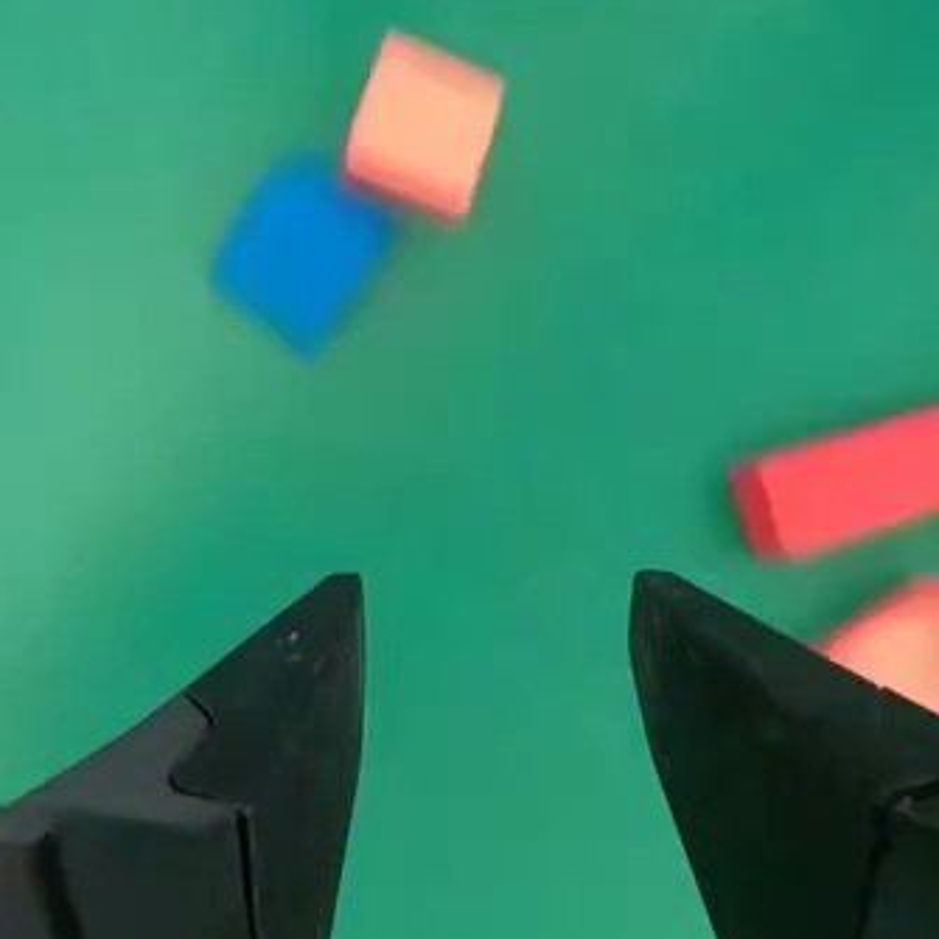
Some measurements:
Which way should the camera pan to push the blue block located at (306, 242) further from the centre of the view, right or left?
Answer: Right.
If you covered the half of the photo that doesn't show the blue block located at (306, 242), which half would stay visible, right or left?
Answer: Left.
